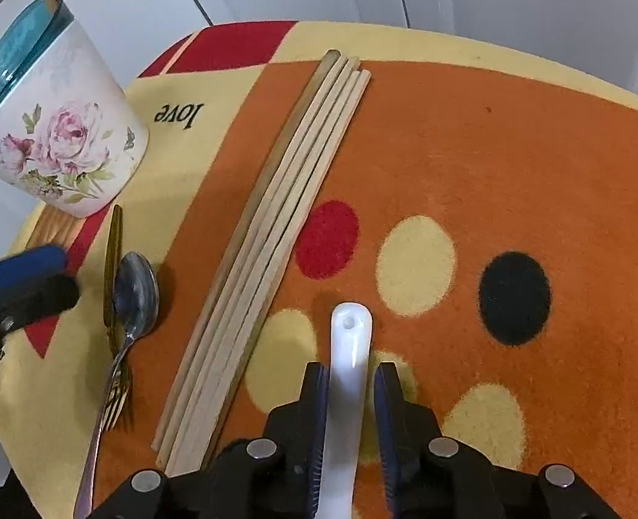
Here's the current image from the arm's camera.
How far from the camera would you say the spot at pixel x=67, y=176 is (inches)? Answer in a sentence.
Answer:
The spot at pixel x=67, y=176 appears at a camera distance of 7.9 inches.
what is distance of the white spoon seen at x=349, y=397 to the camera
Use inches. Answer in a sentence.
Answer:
The picture puts the white spoon seen at x=349, y=397 at a depth of 4.8 inches.
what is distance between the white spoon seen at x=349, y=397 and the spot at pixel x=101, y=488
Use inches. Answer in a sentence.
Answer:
A straight line from the white spoon seen at x=349, y=397 to the spot at pixel x=101, y=488 would be 5.7 inches long.
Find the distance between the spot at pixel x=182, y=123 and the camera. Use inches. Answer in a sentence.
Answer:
The camera sees the spot at pixel x=182, y=123 at a depth of 9.6 inches.
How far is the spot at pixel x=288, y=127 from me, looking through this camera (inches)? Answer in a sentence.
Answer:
The spot at pixel x=288, y=127 sits 7.5 inches from the camera.
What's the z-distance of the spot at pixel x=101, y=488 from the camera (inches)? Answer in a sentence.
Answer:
Relative to the camera, the spot at pixel x=101, y=488 sits at a depth of 5.7 inches.
